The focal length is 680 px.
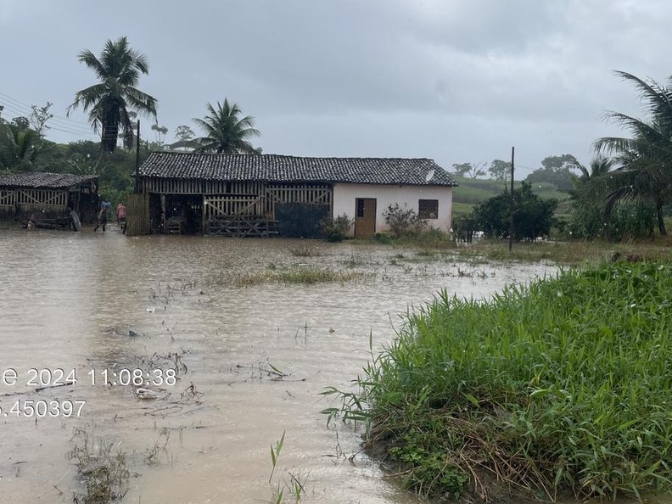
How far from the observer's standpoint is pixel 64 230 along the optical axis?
27118mm

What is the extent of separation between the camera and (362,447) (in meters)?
4.26

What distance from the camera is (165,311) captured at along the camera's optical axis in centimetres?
853

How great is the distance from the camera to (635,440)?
3830 millimetres

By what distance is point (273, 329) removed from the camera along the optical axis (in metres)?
7.63

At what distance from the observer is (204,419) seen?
4.63 m

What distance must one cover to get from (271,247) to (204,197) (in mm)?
6993

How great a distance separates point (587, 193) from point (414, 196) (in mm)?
10066

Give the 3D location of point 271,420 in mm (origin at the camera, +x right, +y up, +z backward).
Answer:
(-444, -1164, -4689)

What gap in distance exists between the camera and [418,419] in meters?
4.15

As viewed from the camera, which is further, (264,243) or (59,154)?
(59,154)

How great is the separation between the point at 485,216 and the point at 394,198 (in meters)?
3.68

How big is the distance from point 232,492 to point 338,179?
24.4 m

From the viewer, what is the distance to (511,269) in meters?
15.1

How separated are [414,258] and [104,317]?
35.7 feet

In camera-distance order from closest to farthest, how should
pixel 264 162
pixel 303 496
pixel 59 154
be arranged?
pixel 303 496, pixel 264 162, pixel 59 154

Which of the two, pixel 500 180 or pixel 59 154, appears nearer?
pixel 59 154

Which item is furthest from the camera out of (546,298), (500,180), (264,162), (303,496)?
(500,180)

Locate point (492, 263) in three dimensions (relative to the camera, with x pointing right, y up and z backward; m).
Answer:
(3.74, -0.28, -16.63)

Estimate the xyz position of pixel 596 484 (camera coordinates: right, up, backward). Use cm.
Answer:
(137, -123, -368)

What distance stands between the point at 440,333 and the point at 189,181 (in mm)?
23187

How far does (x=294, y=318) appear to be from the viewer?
8321mm

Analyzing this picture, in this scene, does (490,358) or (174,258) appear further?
(174,258)
